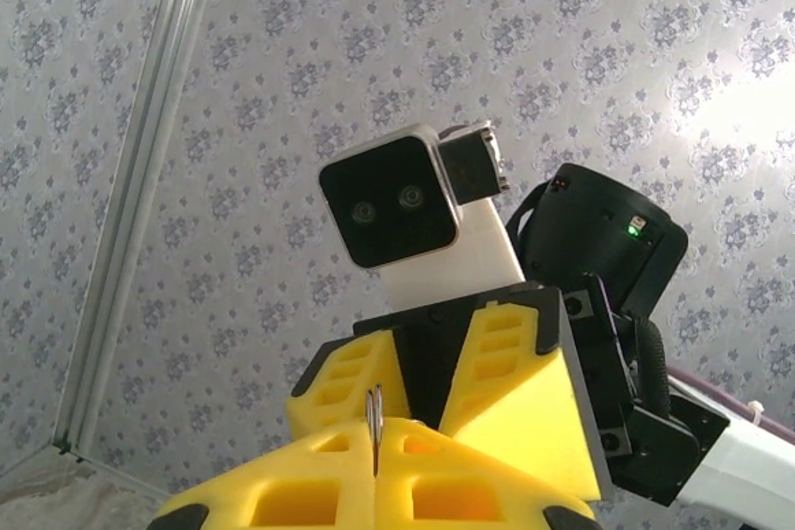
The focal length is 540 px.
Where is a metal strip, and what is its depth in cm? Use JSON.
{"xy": [81, 412], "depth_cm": 82.4}
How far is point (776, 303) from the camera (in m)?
0.655
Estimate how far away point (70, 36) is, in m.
0.570
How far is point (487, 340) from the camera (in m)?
0.145
